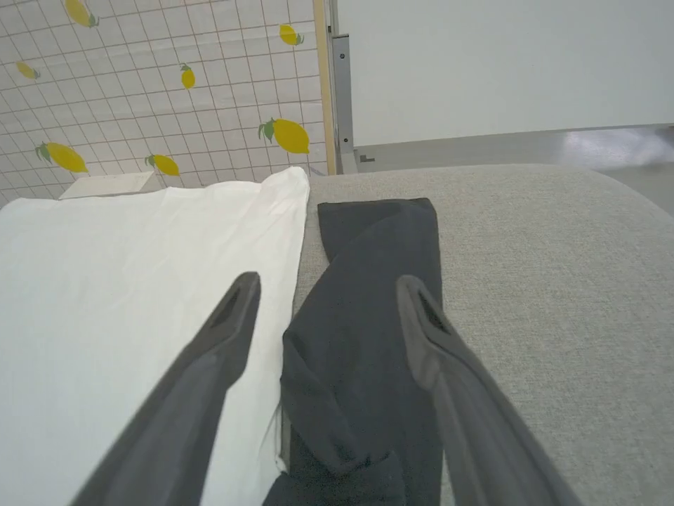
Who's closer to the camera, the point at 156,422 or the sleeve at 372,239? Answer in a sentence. In the comparison between the point at 156,422 and the sleeve at 372,239, the closer to the camera is the point at 156,422.
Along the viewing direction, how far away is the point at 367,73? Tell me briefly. The depth of the point at 367,73 is 90.5cm.
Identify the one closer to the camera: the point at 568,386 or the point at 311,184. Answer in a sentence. Out of the point at 568,386 and the point at 311,184, closest to the camera is the point at 568,386.
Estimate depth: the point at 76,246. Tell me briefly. The point at 76,246 lies at roughly 29.3cm from the camera.
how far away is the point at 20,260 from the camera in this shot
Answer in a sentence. The camera sees the point at 20,260 at a depth of 28.2cm.
